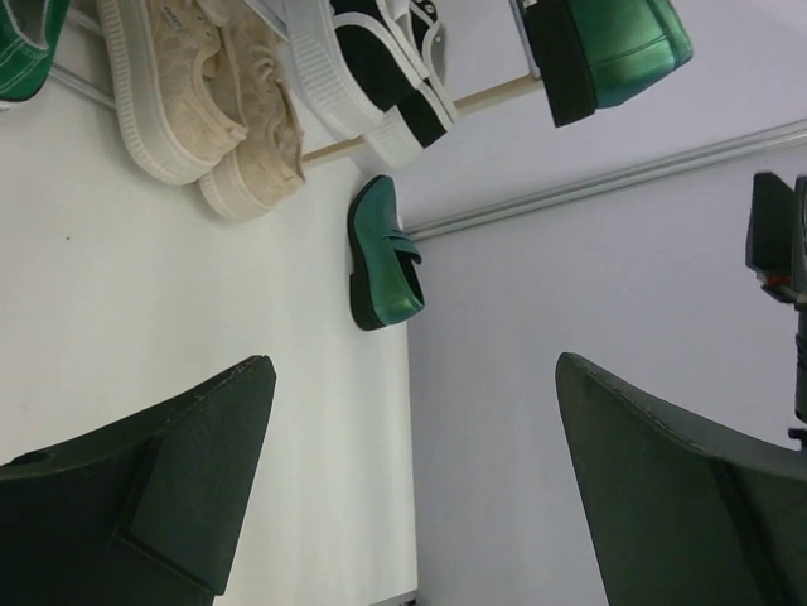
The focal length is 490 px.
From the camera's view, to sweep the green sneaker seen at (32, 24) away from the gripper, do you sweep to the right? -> no
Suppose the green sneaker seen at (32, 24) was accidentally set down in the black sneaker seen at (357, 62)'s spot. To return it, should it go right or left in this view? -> left
